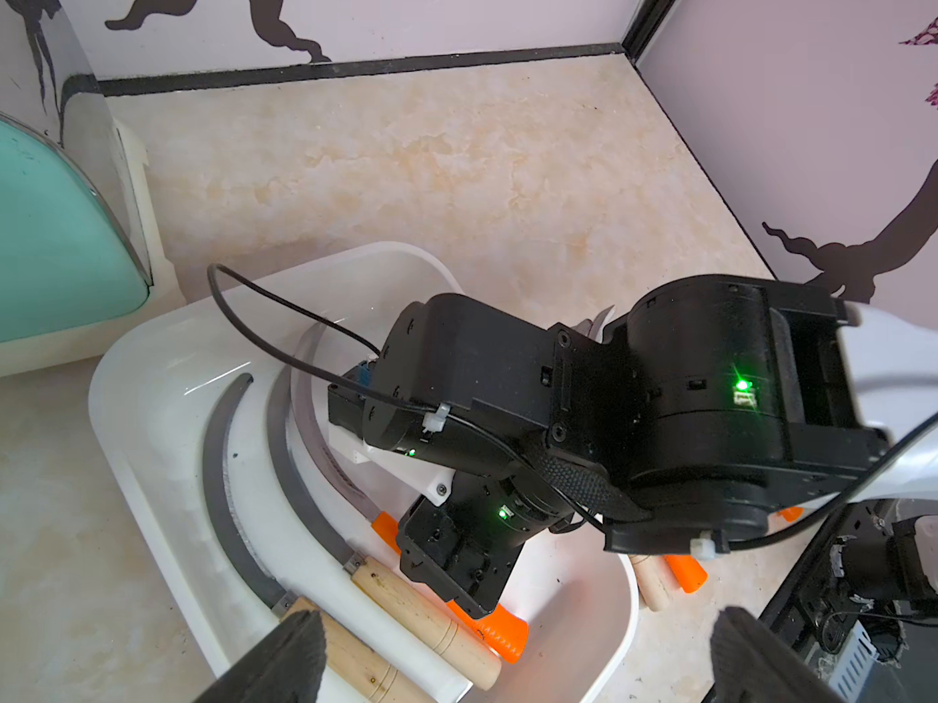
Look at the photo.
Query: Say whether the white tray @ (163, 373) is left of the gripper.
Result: yes
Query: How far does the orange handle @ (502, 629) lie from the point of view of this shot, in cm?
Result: 34.2 cm
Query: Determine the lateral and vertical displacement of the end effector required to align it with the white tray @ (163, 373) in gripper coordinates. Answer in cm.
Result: 22.9 cm left; 4.0 cm down
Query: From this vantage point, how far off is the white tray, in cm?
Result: 29.3 cm
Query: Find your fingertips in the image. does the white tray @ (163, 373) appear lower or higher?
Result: higher
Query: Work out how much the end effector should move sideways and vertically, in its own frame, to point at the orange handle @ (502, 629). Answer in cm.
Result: 0.8 cm left; 22.4 cm down
